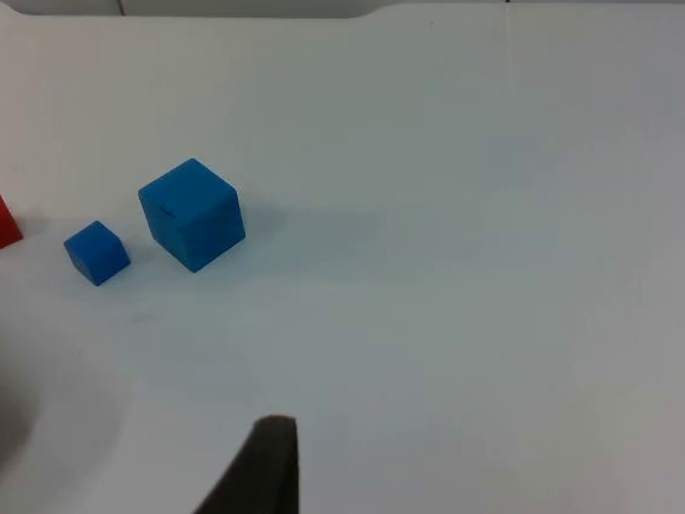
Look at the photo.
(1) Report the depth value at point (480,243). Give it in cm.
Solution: 52.0 centimeters
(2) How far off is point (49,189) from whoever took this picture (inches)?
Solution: 22.6 inches
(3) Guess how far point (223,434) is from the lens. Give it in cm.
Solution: 42.5 centimeters
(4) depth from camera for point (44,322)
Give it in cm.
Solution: 48.6 centimeters
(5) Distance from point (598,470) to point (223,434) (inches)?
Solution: 8.4 inches
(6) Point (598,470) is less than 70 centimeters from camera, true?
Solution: Yes
